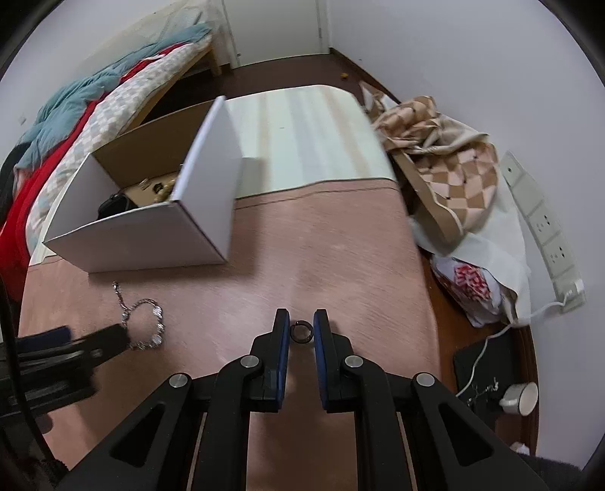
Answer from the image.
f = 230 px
larger camera distance the white cardboard box at pixel (151,234) or the striped cream cloth at pixel (302,132) = striped cream cloth
range the striped cream cloth at pixel (302,132) to the white cardboard box at pixel (151,234) (m) = 0.181
the spot at (133,397) range from camera (m) = 0.118
distance from camera to the spot at (118,341) (m) = 0.109
closer: the spot at (266,345) or the spot at (154,262) = spot at (266,345)
viewer distance to the spot at (133,159) (m) = 0.189
sensor-to-spot at (249,247) distance (m) = 0.165
